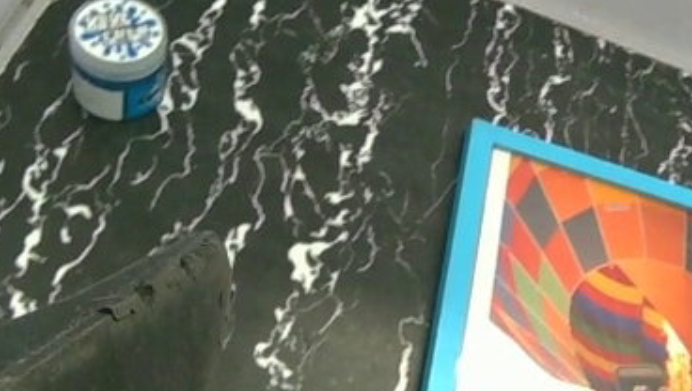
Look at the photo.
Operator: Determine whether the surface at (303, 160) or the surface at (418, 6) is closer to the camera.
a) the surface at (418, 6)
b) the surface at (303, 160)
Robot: b)
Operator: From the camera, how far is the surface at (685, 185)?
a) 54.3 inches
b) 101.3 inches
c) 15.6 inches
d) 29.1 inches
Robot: d)
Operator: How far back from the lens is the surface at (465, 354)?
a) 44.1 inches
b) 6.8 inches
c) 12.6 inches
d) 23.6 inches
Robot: d)
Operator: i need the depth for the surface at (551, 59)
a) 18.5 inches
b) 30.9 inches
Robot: b)
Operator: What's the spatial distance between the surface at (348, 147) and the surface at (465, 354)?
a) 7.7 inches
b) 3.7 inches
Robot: a)
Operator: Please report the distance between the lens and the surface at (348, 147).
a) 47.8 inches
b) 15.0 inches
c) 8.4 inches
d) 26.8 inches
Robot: d)
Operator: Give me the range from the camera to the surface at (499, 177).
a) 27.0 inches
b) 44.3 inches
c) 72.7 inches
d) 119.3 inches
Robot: a)
